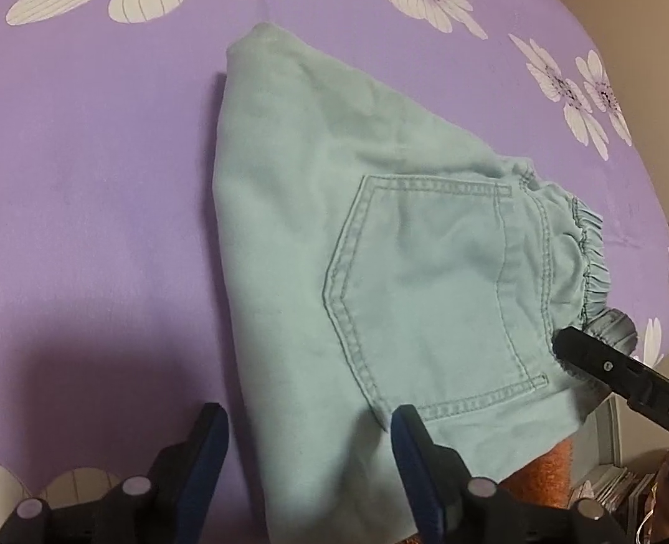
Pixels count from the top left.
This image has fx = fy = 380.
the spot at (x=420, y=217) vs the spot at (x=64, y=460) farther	The spot at (x=420, y=217)
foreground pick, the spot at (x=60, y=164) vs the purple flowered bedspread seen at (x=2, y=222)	The purple flowered bedspread seen at (x=2, y=222)
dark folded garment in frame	No
